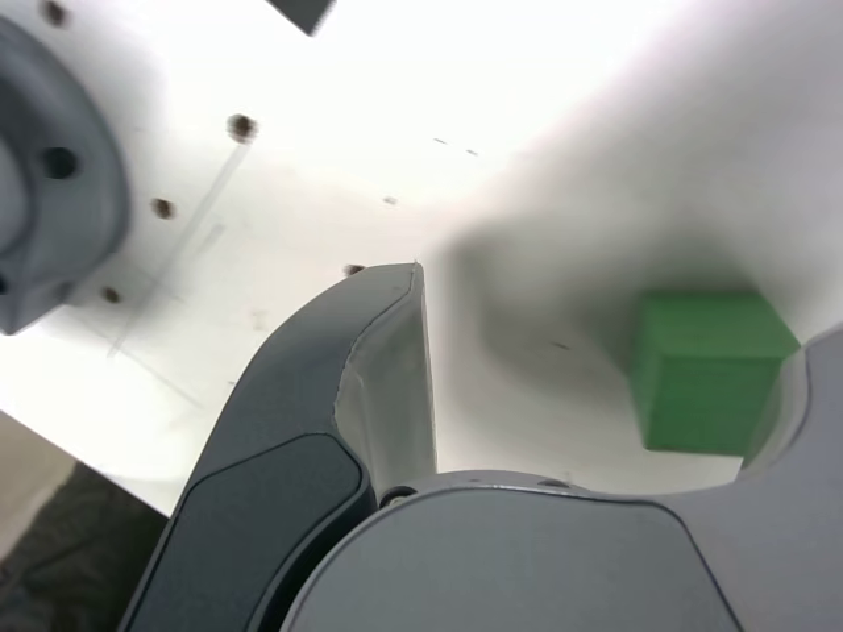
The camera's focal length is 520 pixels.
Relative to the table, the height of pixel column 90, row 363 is 0.0 cm.
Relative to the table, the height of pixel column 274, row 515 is 13.5 cm.
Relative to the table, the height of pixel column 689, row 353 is 3.7 cm.
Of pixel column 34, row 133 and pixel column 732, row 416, pixel column 732, row 416 is higher.
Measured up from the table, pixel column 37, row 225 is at 2.3 cm.
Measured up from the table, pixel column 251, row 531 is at 13.7 cm.
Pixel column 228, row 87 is 0.0 cm above the table.
